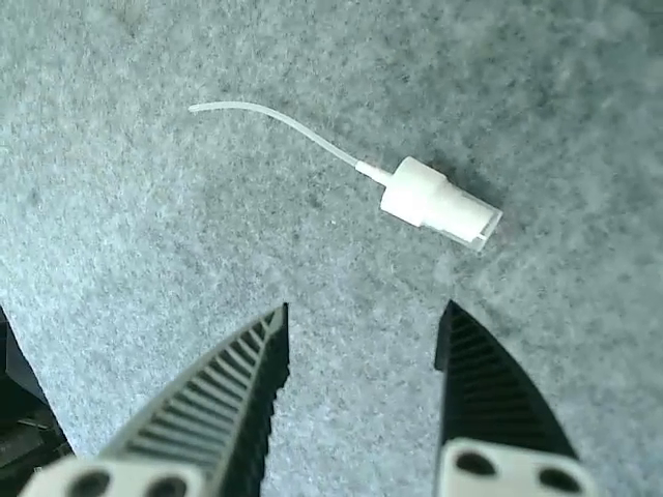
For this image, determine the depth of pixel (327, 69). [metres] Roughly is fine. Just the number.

0.19

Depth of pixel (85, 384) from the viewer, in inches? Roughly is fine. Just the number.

12

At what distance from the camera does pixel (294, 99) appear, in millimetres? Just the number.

195

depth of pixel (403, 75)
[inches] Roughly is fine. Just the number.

7

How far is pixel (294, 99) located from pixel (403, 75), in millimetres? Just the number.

47

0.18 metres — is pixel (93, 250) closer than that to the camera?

No.

